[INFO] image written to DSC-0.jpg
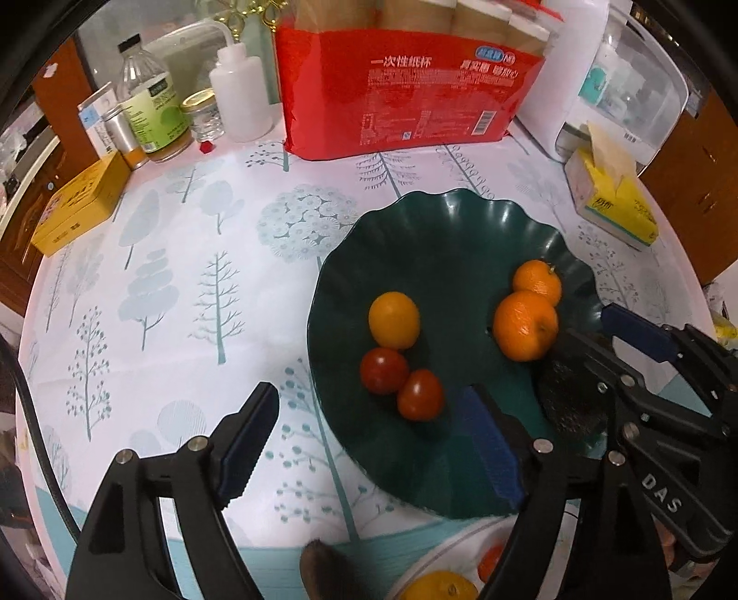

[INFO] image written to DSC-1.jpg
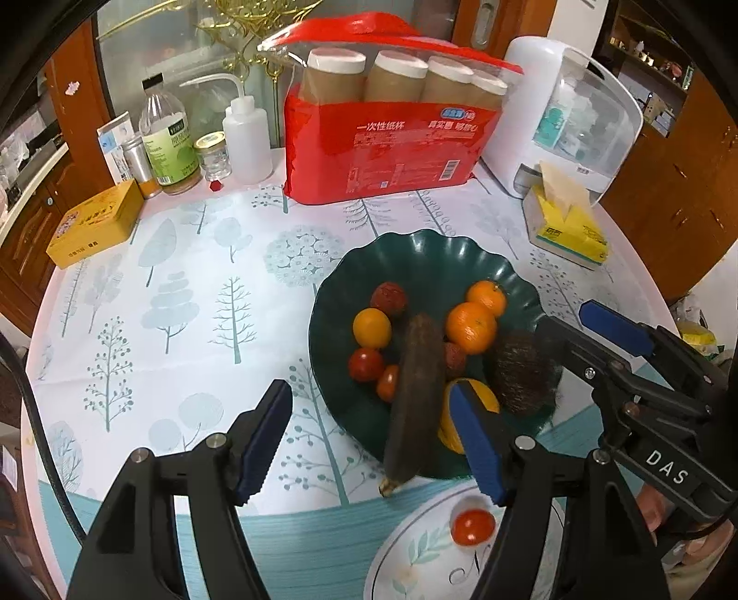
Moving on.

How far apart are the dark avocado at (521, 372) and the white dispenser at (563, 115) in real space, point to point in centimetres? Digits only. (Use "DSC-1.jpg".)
47.1

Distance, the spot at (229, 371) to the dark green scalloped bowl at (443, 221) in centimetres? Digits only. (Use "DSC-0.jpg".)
19.7

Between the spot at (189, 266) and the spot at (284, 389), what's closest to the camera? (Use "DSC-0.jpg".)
spot at (284, 389)

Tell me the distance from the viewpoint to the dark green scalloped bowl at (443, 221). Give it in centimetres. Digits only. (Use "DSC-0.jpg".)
21.5

